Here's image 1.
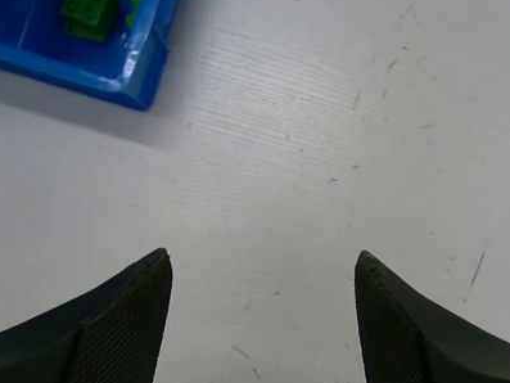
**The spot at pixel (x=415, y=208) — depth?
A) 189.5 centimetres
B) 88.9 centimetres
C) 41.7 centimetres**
C

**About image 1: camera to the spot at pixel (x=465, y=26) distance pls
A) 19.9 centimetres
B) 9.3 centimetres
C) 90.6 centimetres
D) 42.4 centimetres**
D

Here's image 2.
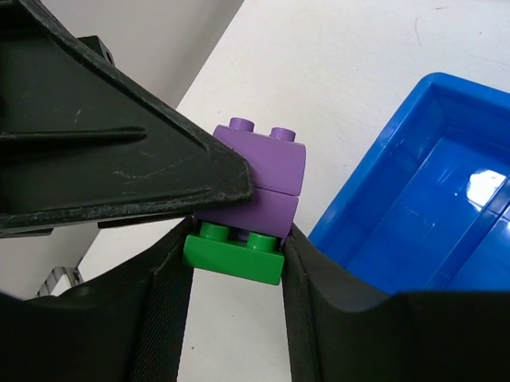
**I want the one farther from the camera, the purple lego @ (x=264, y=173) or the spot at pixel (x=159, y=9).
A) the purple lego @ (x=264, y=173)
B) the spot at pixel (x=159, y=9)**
B

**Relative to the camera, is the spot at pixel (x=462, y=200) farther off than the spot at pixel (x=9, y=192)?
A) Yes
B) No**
A

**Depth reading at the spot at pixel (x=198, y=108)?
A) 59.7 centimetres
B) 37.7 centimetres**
A

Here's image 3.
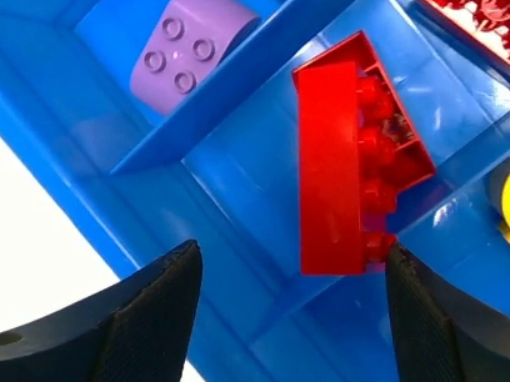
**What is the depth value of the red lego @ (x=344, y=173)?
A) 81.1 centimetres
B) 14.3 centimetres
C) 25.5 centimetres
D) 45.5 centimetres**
B

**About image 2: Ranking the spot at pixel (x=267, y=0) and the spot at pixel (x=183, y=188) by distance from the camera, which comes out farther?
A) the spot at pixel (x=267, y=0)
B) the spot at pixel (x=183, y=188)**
A

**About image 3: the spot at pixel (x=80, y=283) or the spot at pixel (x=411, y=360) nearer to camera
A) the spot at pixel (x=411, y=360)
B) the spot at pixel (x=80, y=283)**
A

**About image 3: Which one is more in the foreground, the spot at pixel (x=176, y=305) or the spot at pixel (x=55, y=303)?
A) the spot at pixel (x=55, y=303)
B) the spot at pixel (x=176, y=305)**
B

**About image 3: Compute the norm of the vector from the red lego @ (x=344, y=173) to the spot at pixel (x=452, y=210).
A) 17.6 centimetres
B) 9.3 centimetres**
B

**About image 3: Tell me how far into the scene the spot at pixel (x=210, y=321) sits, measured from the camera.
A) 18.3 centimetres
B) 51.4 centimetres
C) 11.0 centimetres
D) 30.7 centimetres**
A

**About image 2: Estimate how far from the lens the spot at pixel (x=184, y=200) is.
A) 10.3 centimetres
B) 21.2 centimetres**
A

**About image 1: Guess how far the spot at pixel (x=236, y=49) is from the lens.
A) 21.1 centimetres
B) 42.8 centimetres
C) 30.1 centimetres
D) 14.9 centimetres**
B

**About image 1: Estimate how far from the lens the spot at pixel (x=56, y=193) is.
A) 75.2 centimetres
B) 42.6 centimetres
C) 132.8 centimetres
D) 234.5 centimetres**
B

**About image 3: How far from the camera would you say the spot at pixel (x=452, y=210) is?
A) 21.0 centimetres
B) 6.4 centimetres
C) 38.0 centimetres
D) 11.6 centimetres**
A

